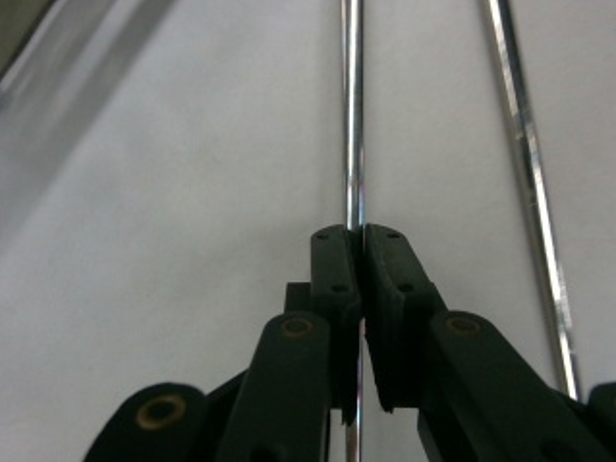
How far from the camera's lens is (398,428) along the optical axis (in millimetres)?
114

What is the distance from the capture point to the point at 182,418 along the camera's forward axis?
5.5 cm

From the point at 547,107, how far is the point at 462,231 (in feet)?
0.140

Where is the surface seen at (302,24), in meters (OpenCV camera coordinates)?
(-0.001, -0.057, 0.115)

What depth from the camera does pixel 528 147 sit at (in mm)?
117

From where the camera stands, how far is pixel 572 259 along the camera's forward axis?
0.388 feet

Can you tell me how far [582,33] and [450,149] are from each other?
5.0cm

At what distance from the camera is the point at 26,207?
11.6 centimetres

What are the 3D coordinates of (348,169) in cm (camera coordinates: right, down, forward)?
(1.1, -1.7, 11.6)

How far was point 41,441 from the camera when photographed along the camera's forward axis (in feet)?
0.389

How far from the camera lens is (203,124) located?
116 mm

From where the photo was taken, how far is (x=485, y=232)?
11.8 cm

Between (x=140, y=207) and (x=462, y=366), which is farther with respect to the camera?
(x=140, y=207)

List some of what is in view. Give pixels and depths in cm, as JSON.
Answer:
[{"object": "thin metal rod", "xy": [354, 115], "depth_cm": 11.6}]

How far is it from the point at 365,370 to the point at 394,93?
0.074m

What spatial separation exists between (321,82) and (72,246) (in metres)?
0.082

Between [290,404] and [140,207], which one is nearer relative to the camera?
[290,404]
